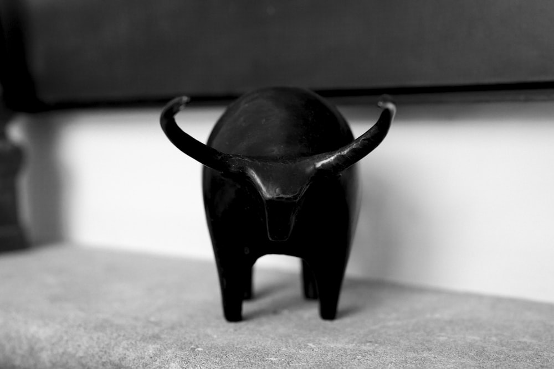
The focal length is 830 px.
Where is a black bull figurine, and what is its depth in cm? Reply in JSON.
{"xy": [280, 187], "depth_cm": 46.4}
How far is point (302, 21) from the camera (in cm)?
62.2
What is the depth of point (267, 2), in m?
0.632
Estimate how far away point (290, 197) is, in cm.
46.4
